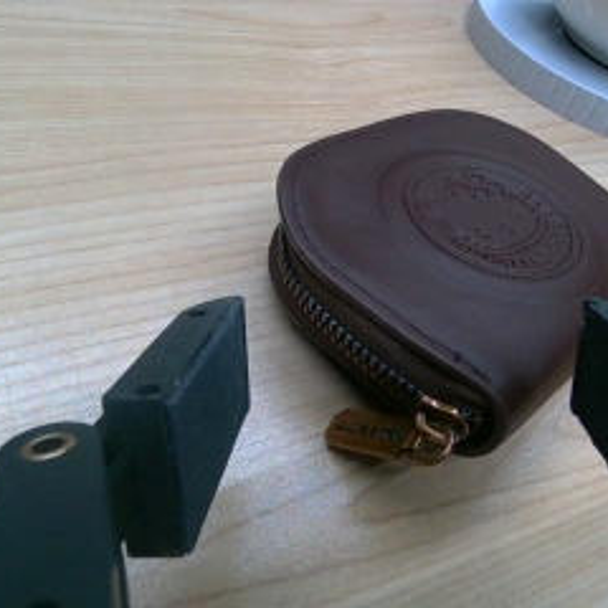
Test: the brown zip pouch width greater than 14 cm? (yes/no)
No.
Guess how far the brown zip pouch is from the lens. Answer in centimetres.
13.5
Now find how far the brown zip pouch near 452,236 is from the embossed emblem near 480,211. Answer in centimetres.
1.6
